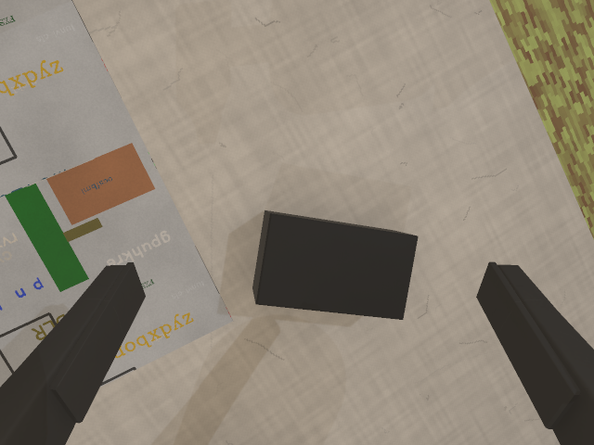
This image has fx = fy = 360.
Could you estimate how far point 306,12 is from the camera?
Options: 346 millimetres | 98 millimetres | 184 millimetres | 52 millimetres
184 millimetres
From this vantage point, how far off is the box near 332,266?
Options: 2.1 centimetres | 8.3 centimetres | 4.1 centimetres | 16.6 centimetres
16.6 centimetres
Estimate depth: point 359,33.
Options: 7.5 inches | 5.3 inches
7.5 inches
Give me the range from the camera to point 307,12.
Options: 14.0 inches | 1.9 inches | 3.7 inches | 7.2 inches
7.2 inches
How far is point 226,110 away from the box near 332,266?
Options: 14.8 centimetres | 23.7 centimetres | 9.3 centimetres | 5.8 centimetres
9.3 centimetres
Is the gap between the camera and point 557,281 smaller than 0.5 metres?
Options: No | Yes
Yes
